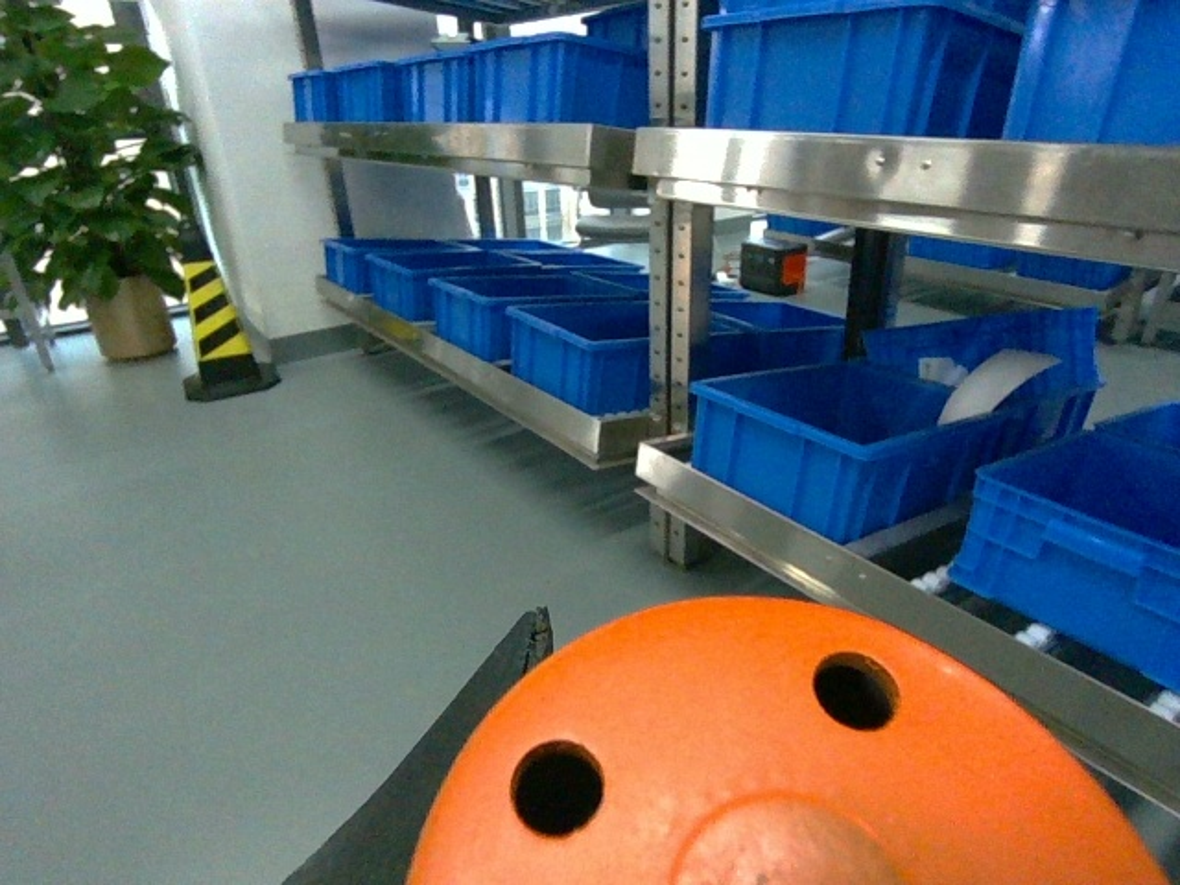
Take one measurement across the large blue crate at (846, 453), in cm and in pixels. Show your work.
Actual span ≈ 57.6 cm
Opposite edges: (694, 453), (998, 453)
Apparent span = 998 − 694 = 304 px
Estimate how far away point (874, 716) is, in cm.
8.5
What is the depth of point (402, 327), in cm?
229.7
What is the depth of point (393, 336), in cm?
237.3
